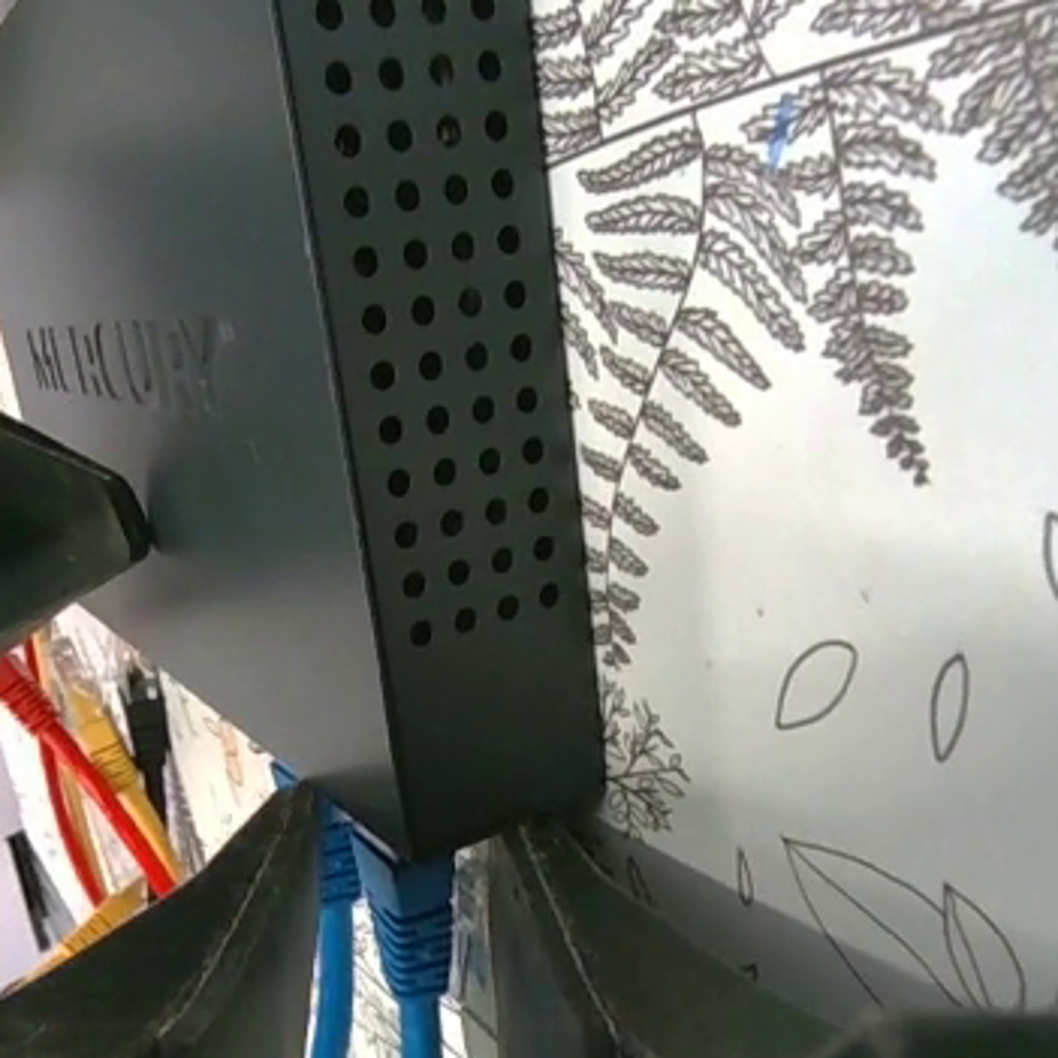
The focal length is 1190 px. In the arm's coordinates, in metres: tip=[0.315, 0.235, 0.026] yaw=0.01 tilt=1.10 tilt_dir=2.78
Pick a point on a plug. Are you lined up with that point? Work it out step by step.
Plug: at (414, 911)
Where the gripper would land if lowered vertically: (403, 810)
Gap right in the image ≈ 0.007 m
Gap up in the image ≈ -0.010 m
Image right, in the arm's axes = (cos(yaw), sin(yaw)) = (cos(0.01), sin(0.01)) = (1.000, 0.010)
Image up, in the arm's axes = (-sin(yaw), cos(yaw)) = (-0.010, 1.000)
Move = gap right × image right + gap up × image up = 0.007 × (1.000, 0.010) + (-0.010) × (-0.010, 1.000) = (0.007, -0.010) m
Goal = tip + move = (0.315, 0.235) + (0.007, -0.010) = (0.322, 0.225) m
Distance to move = √(0.007² + (-0.010)²) = 0.012 m
Lined up (within 0.02 m)? 0.012 < 0.02, so yes
